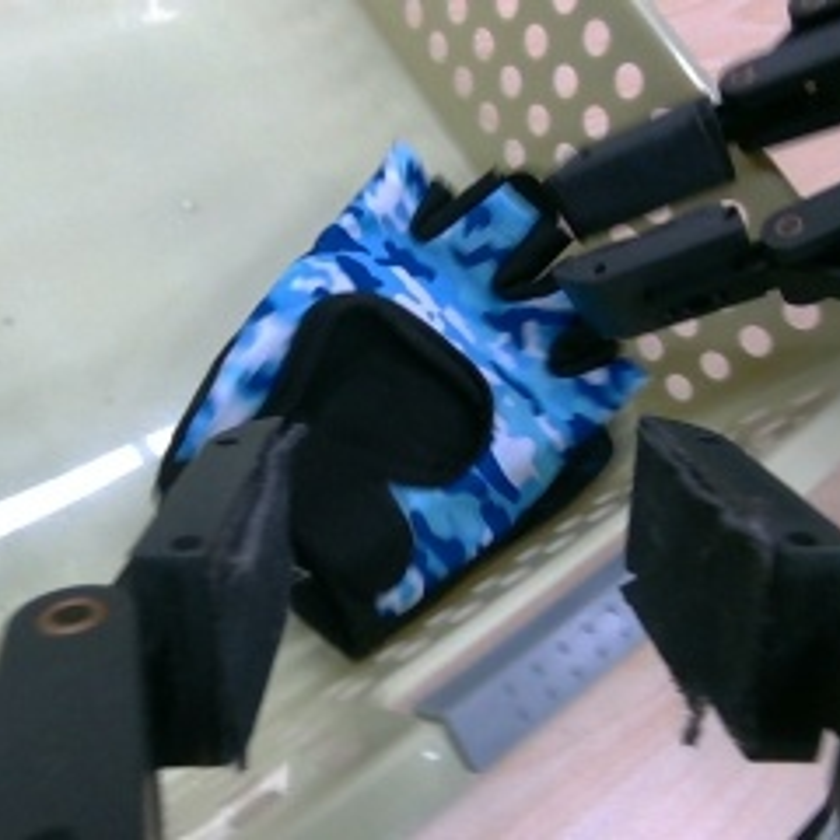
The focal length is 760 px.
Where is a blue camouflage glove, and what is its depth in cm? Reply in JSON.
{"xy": [411, 348], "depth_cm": 19.3}
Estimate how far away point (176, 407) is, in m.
0.20
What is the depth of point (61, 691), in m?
0.06
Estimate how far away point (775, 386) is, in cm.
19.8
